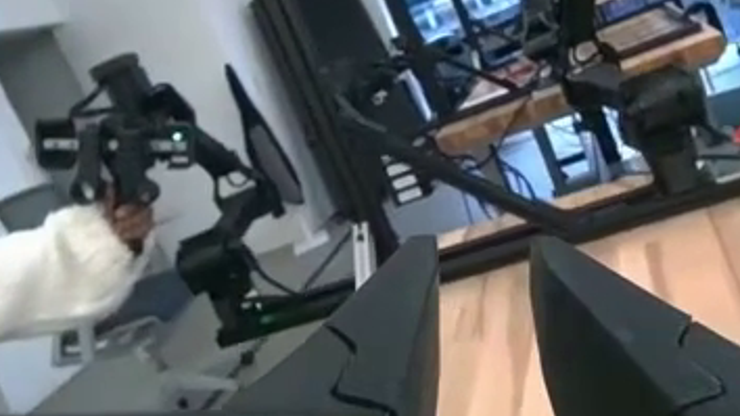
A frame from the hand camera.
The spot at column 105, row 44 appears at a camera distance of 4.58 metres.
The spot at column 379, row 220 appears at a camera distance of 0.85 metres.
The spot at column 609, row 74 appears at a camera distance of 0.85 metres.
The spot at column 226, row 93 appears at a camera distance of 4.49 metres.
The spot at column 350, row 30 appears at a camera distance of 3.68 metres.
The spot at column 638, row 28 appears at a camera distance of 2.06 metres.
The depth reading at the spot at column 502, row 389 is 0.57 metres.
